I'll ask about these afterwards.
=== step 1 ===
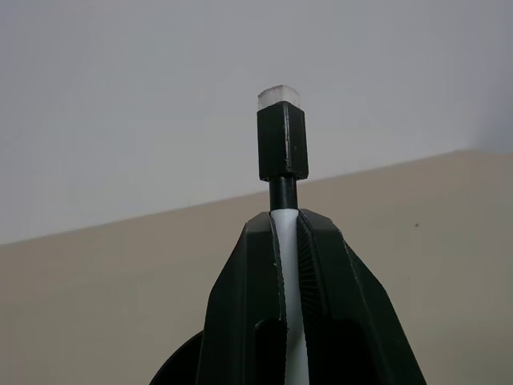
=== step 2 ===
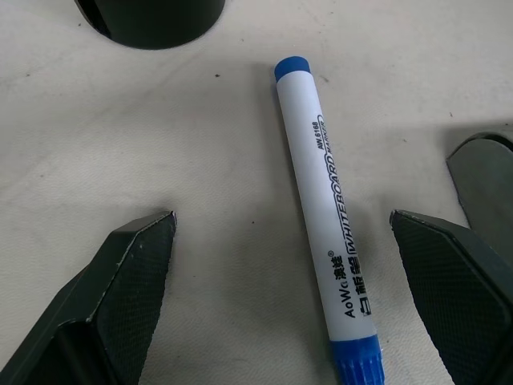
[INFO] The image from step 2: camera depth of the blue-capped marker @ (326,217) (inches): 3.8
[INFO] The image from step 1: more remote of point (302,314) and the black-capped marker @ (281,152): black-capped marker @ (281,152)
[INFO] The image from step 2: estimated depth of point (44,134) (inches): 4.4
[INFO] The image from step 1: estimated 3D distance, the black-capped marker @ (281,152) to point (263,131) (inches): 0.5
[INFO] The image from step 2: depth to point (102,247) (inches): 2.8
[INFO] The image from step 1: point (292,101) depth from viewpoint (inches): 4.2
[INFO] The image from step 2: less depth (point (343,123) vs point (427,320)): point (427,320)
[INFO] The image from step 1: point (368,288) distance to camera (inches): 2.5
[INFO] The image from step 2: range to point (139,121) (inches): 4.6
